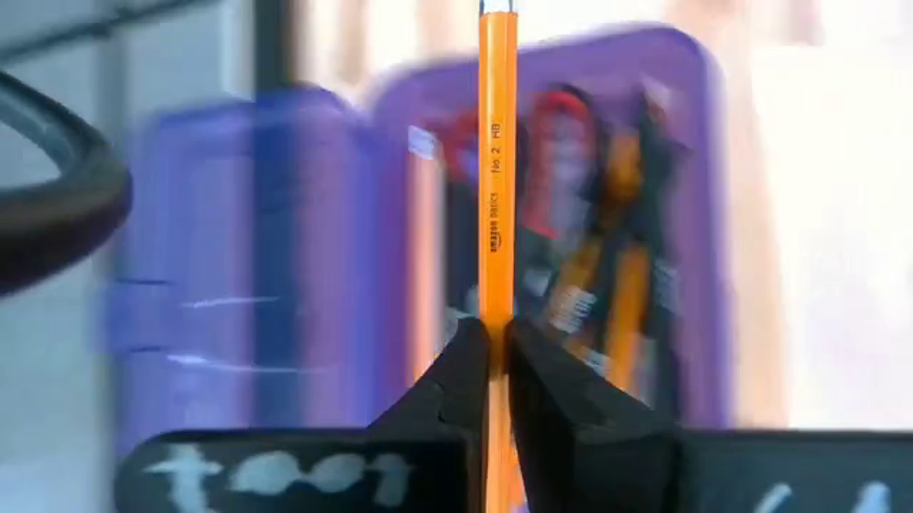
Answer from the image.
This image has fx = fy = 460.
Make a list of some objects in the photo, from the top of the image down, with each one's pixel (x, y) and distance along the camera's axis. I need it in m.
1. purple box lid: [184, 307]; 0.273 m
2. purple plastic box: [193, 345]; 0.271 m

